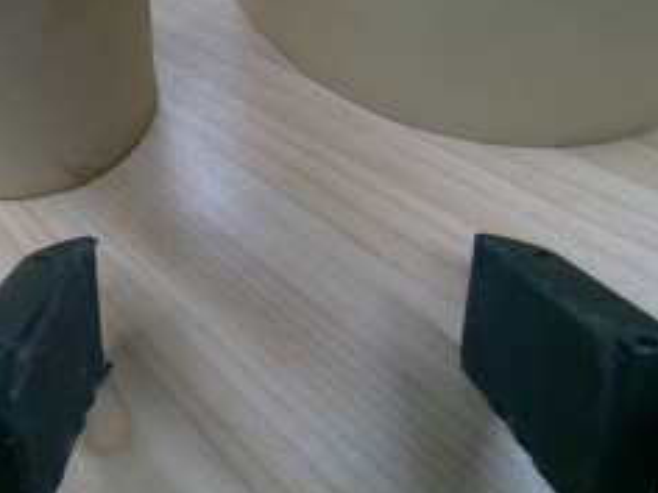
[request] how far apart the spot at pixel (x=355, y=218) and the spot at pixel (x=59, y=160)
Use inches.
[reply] 2.3
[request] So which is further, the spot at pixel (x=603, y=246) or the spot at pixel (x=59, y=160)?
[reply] spot at pixel (x=603, y=246)
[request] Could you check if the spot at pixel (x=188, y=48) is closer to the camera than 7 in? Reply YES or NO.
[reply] YES
